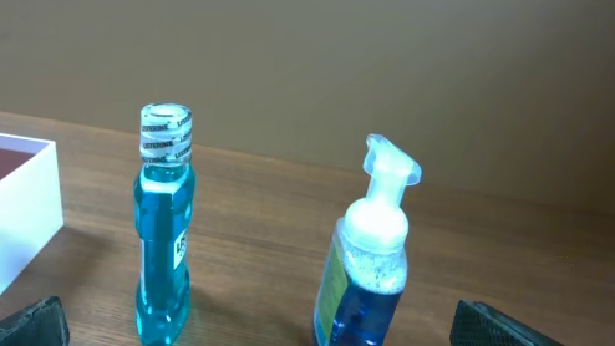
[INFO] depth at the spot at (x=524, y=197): 65 cm
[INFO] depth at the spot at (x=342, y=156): 63 cm
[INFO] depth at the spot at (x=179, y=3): 53 cm
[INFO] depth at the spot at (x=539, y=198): 66 cm
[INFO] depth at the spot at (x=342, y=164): 63 cm
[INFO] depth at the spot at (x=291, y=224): 47 cm
